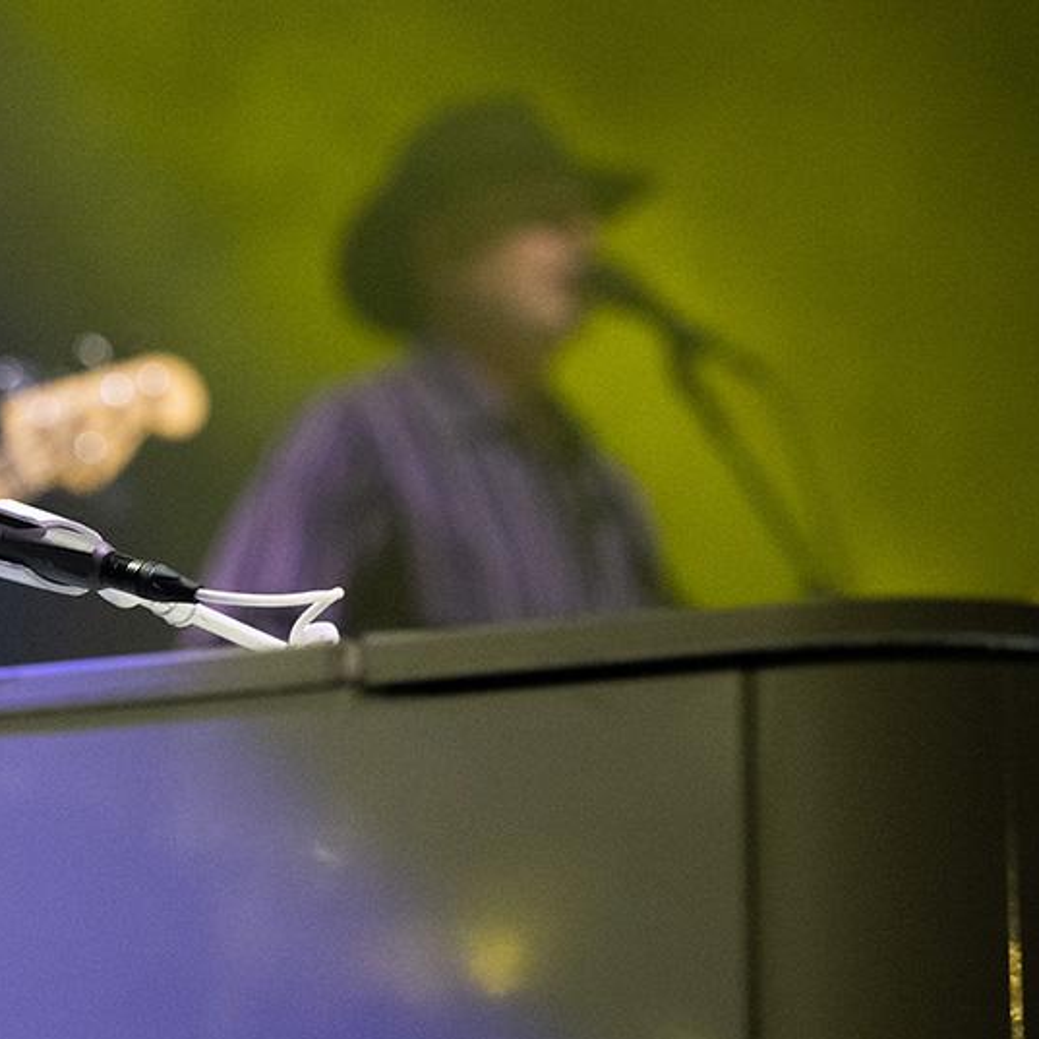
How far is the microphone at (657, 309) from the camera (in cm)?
953.1
